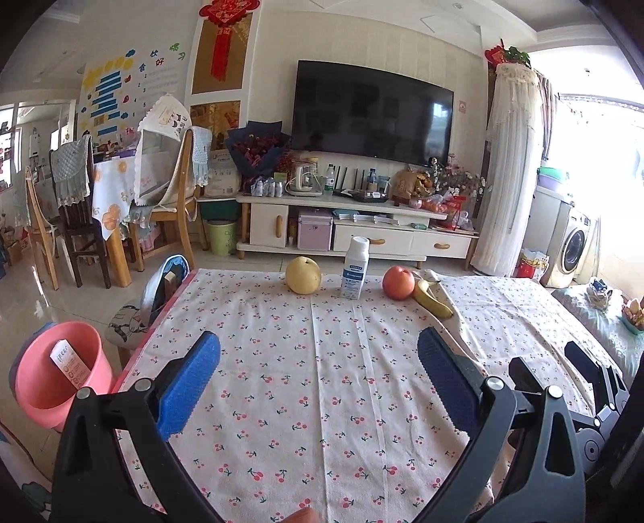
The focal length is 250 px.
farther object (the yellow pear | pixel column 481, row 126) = pixel column 481, row 126
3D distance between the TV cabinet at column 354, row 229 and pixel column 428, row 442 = 1.431 meters
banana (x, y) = column 433, row 300
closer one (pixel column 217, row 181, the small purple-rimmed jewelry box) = not in this picture
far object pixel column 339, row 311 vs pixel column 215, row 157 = pixel column 215, row 157
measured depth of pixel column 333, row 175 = 1.695 meters
